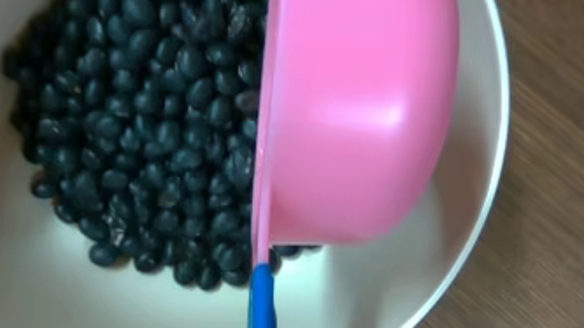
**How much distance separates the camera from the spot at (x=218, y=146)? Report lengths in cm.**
approx. 19.2 cm

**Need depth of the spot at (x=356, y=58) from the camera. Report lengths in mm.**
approx. 110 mm

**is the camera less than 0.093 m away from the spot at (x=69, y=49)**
no

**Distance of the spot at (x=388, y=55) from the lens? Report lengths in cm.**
approx. 11.0 cm

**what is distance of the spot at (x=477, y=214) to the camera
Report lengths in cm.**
approx. 15.2 cm

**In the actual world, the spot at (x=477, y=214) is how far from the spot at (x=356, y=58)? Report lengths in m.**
approx. 0.065 m

